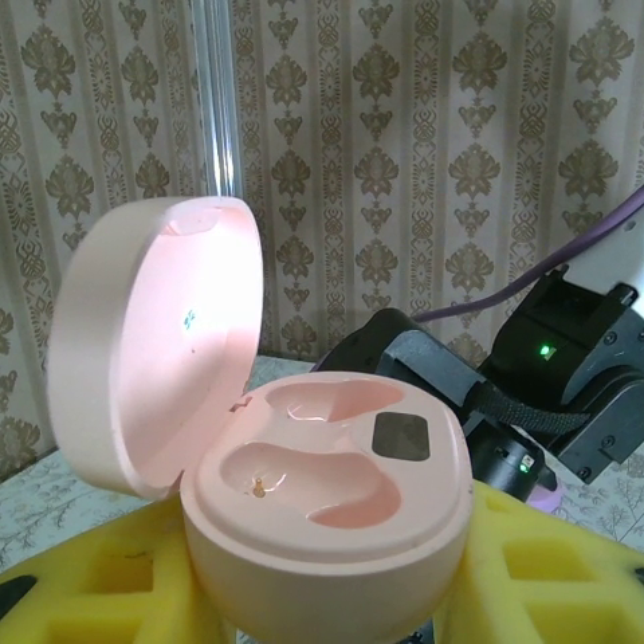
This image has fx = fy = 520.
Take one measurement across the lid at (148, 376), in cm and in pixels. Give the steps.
Physical span ~ 3.8 cm
Endpoints: (132, 493), (174, 198)
Apparent span = sqrt((174 - 132)**2 + (493 - 198)**2) = 298 px
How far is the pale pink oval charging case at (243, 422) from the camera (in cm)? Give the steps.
Physical span ~ 6.0 cm
Endpoints: (75, 252), (431, 611)
Apparent span = sqrt((431 - 75)**2 + (611 - 252)**2) = 506 px
Depth = focal length * physical span / apparent span = 520 * 6.0 / 506 = 6.2 cm
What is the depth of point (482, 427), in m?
0.26
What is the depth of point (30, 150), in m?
0.57
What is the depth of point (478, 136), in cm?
69.9
